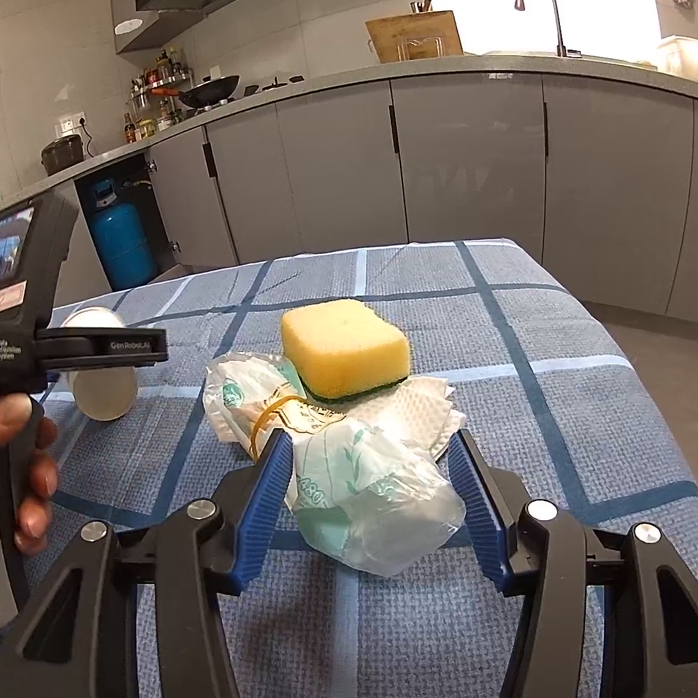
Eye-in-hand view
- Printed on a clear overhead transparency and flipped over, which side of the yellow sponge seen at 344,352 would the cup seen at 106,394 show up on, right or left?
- Right
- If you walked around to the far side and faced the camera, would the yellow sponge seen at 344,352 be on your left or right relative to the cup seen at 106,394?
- Left
